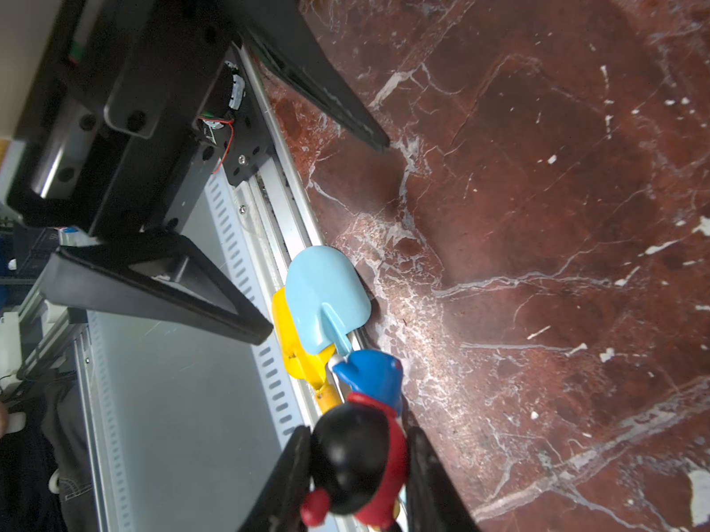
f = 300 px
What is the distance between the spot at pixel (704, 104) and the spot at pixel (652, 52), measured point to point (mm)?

That's roughly 39 millimeters.

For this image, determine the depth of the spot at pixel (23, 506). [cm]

It's about 59.6 centimeters away.

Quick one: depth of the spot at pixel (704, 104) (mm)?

Around 163 millimeters.

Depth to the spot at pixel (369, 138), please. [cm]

It's roughly 11.3 centimeters from the lens.

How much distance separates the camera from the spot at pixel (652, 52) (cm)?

Approximately 17.4 centimeters.

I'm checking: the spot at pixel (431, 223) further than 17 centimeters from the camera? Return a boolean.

True

